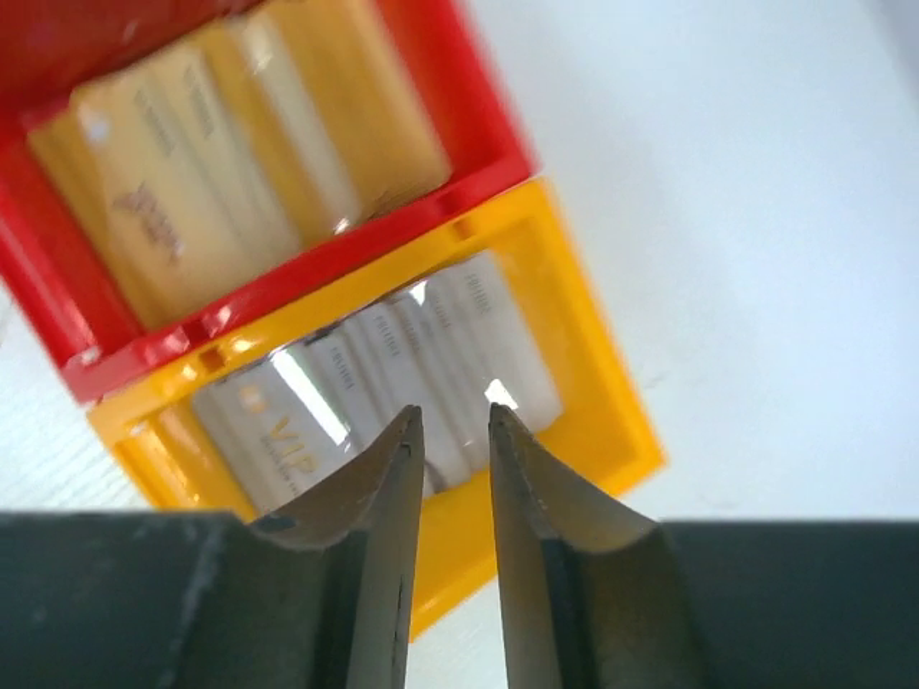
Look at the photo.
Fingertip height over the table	117 millimeters
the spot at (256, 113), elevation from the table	17 millimeters
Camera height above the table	260 millimeters
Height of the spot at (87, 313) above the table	39 millimeters
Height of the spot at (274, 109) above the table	17 millimeters
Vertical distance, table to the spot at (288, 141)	17 millimeters
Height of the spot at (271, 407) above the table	16 millimeters
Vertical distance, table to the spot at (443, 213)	75 millimeters
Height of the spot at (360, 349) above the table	22 millimeters
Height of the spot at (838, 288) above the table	0 millimeters
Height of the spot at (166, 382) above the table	77 millimeters
